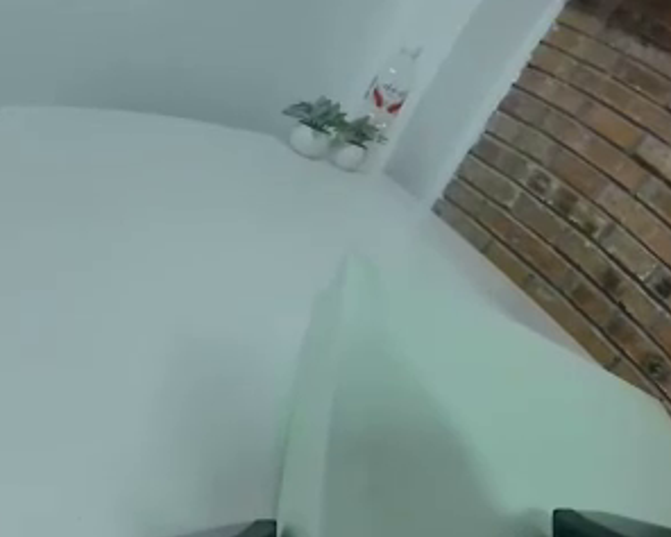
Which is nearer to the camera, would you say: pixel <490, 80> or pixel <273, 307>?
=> pixel <273, 307>
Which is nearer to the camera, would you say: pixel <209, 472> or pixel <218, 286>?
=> pixel <209, 472>
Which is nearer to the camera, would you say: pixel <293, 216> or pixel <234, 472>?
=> pixel <234, 472>
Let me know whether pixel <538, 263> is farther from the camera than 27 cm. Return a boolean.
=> true
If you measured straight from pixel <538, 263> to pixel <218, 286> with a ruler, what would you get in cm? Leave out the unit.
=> 65.1
